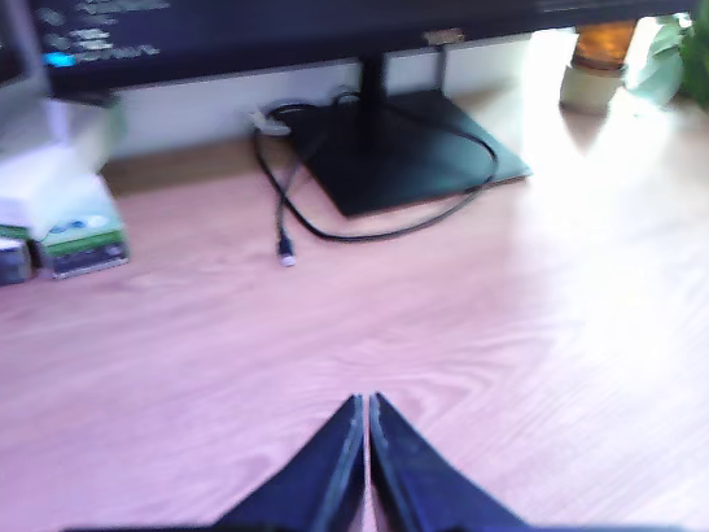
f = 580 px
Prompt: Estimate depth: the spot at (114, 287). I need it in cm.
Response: 38.6 cm

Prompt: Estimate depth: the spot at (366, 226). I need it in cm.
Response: 45.6 cm

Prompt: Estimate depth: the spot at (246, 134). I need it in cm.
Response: 55.9 cm

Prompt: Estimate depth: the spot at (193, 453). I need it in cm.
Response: 29.5 cm

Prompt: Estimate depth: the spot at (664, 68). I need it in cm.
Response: 65.5 cm

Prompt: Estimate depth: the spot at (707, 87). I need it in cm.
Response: 64.0 cm

